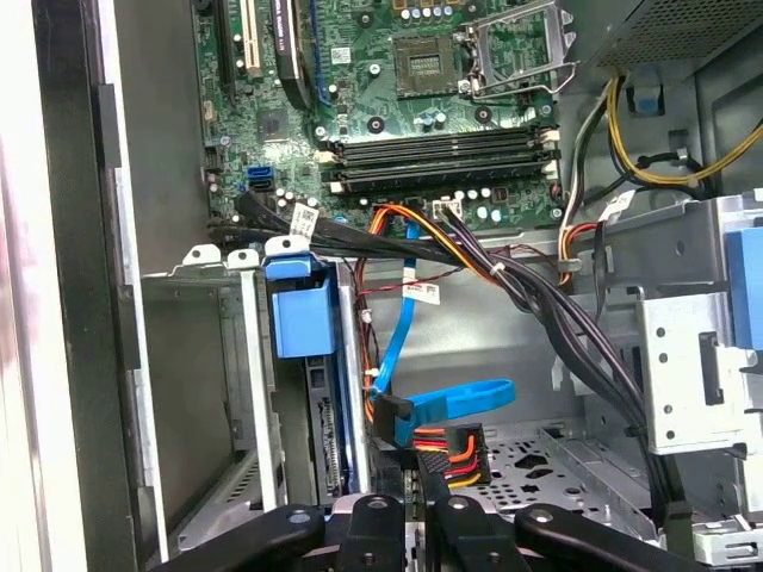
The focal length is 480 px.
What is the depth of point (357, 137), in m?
0.329
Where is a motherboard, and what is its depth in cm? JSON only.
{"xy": [346, 107], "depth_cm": 32.7}
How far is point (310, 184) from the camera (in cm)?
32.8
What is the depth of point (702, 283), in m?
0.195
